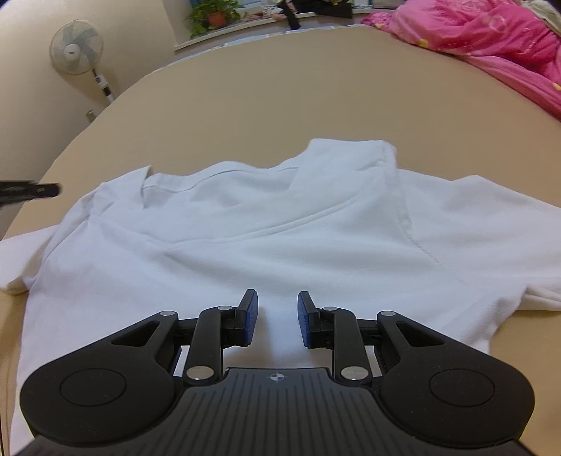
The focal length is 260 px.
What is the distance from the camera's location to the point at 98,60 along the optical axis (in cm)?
120.0

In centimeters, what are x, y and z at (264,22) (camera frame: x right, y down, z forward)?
(-10.9, -143.4, 135.4)

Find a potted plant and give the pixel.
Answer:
(214, 11)

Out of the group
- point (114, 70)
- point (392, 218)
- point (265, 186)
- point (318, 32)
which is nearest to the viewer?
point (392, 218)

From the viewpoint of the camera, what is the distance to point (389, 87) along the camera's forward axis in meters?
0.399

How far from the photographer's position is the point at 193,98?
1.781 ft

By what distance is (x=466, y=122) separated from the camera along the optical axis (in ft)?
0.980

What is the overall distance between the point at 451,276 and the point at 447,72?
22.67 inches

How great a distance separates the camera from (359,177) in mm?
225

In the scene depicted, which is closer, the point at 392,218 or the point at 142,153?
the point at 392,218

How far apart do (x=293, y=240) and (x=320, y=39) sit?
935 mm

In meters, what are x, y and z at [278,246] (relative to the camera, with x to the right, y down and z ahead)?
(-0.001, 0.009, 0.171)

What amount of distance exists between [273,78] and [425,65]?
384 millimetres

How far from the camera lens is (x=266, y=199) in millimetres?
237

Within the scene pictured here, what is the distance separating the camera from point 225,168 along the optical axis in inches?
11.02

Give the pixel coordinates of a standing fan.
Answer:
(75, 48)

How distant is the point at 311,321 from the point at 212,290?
0.281 feet

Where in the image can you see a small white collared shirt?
(280, 228)

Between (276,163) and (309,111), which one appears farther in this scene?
(309,111)

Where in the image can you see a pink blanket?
[491, 35]

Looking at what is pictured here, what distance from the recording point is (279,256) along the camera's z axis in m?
0.168
